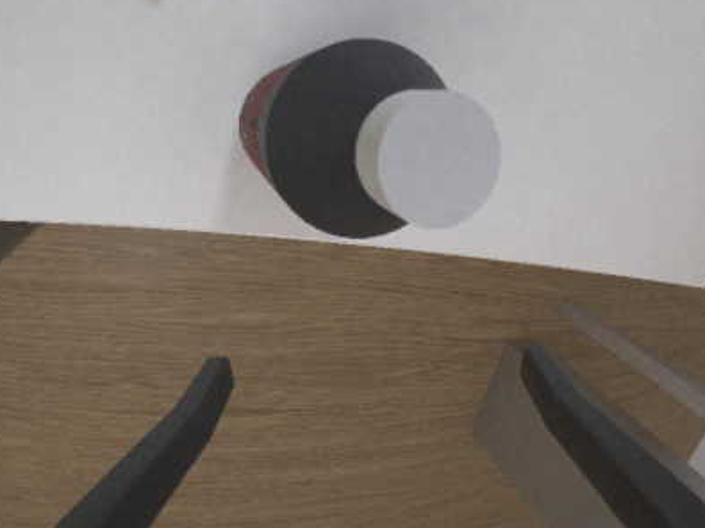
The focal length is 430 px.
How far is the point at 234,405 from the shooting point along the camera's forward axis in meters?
1.038

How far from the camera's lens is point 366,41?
0.365ft

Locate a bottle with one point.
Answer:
(398, 143)

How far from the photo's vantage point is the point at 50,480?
92.1cm

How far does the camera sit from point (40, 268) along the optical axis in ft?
2.482

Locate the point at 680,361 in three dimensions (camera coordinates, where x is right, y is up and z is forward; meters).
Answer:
(1.893, -0.537, 1.925)

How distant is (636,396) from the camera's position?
6.012ft

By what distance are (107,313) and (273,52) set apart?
84.9cm

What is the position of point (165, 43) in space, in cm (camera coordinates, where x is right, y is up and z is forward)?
(-9.0, 10.6, 17.5)

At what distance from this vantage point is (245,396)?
103.9 cm

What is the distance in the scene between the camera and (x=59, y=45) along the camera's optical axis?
156mm

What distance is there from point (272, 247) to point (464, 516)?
1.524 metres

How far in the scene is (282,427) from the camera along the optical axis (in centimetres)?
111.3

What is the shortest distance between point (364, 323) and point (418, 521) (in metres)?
1.039
